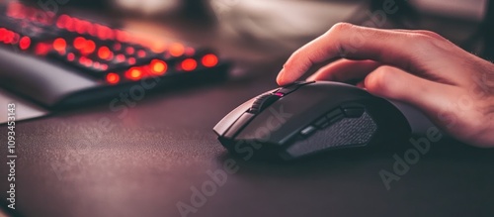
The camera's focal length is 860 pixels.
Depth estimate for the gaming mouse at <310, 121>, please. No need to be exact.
473 millimeters
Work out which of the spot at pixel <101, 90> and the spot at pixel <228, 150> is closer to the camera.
the spot at pixel <228, 150>
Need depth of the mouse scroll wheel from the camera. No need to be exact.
491 millimeters
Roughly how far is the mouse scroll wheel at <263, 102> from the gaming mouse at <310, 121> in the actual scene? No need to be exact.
33 millimeters
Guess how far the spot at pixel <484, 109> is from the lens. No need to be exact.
498 millimeters
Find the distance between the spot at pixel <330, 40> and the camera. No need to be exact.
525 millimeters
